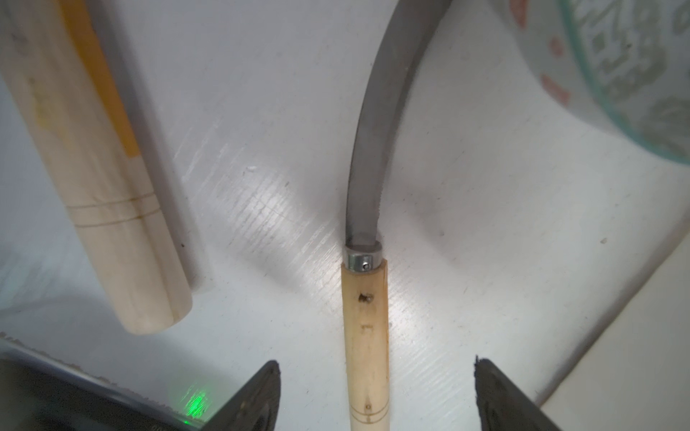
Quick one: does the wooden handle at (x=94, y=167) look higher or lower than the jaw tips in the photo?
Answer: higher
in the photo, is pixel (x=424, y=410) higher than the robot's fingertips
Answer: no
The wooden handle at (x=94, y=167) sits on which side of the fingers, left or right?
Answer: left
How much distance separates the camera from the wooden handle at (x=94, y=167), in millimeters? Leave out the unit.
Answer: 77
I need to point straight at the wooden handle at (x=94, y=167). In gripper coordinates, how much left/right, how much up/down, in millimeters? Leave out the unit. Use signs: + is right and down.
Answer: -86, -69
